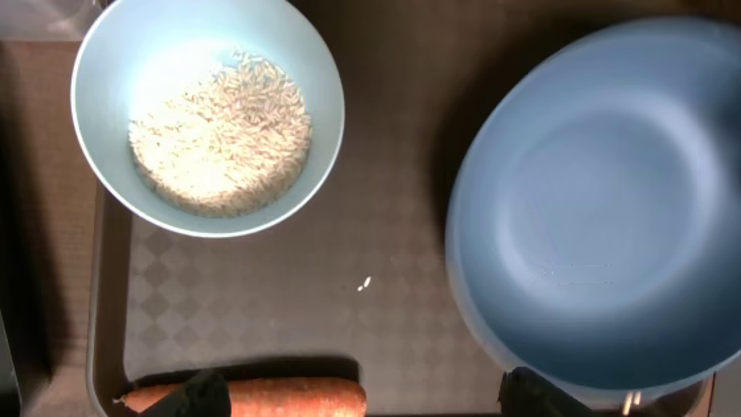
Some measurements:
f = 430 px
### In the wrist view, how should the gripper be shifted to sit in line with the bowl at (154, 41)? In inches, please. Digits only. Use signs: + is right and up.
[-4.0, 2.6]

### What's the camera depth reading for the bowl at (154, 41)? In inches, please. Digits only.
8.3

